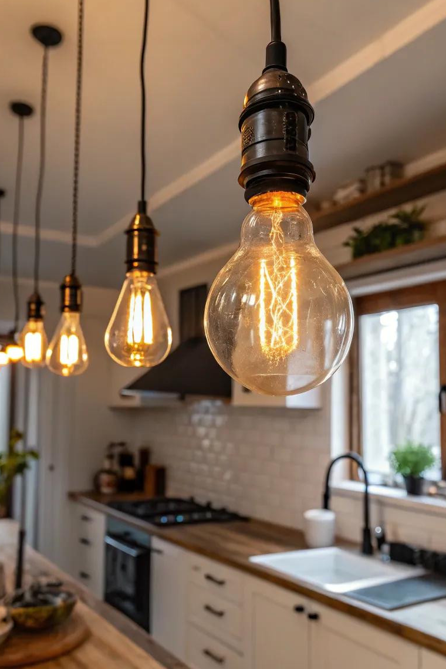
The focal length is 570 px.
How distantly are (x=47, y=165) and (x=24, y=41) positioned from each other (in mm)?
947

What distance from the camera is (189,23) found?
5.64 ft

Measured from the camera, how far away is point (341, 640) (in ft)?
6.53

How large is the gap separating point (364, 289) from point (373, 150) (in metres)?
0.72

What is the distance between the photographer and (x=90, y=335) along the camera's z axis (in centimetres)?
491

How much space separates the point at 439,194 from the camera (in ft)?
8.23

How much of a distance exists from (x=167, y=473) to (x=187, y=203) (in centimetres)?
240

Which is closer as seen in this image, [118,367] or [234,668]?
[234,668]

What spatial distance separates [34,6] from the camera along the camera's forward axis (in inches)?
65.5

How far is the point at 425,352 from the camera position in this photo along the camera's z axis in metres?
2.76

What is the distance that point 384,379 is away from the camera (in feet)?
9.71

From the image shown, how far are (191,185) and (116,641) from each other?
6.48ft

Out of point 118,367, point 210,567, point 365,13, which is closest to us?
point 365,13

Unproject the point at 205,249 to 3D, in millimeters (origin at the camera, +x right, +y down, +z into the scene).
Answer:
(-125, -576, 3921)

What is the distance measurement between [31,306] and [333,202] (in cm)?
158

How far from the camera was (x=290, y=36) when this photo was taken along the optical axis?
1.78 meters

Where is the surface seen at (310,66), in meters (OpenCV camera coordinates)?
(0.28, -0.87, 1.92)

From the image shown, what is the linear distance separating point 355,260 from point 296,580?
4.57ft

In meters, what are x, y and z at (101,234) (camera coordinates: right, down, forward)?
(-0.79, -0.64, 3.67)

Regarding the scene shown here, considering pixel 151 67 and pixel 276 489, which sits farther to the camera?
pixel 276 489

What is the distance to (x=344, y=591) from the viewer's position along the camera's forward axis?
6.80 ft

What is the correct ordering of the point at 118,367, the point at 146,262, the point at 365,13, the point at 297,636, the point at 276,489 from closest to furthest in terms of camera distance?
1. the point at 146,262
2. the point at 365,13
3. the point at 297,636
4. the point at 276,489
5. the point at 118,367

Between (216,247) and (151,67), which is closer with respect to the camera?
(151,67)
